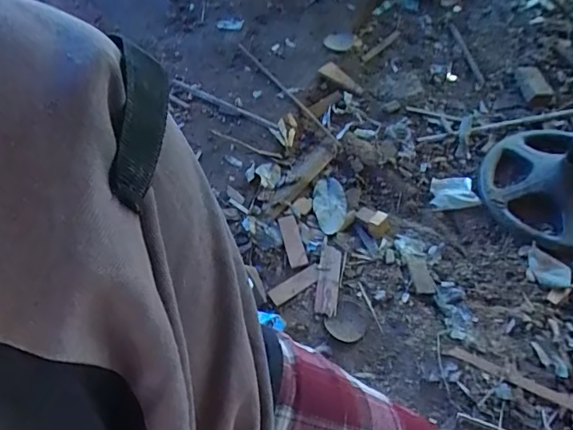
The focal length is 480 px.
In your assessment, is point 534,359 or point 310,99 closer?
point 534,359

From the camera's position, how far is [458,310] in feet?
3.632

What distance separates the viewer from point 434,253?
1212mm

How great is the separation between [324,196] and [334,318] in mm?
344

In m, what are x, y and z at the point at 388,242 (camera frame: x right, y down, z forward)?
(0.265, 0.072, 1.238)

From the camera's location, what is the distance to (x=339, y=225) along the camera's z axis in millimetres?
1243

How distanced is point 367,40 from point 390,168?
0.544m

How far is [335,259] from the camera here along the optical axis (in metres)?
1.176

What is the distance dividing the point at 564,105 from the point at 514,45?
374 millimetres

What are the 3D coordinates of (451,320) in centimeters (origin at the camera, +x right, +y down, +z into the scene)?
(37.7, 24.1, 109.0)

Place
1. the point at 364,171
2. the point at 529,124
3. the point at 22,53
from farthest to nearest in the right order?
the point at 529,124, the point at 364,171, the point at 22,53

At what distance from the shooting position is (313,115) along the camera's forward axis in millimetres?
1420

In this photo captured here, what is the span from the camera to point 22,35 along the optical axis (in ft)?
0.472

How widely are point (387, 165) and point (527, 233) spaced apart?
404 mm

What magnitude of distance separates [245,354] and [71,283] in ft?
0.344

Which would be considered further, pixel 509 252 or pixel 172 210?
pixel 509 252

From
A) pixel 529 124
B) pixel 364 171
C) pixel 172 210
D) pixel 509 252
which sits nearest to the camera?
pixel 172 210

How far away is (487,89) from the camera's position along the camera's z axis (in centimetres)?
158.5

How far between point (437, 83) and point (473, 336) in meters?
0.857

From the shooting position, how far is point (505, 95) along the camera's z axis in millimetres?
1538

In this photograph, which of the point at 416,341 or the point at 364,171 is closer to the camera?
the point at 416,341

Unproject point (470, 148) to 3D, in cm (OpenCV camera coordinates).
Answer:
(53.3, -19.2, 138.2)

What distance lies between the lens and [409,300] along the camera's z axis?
44.05 inches
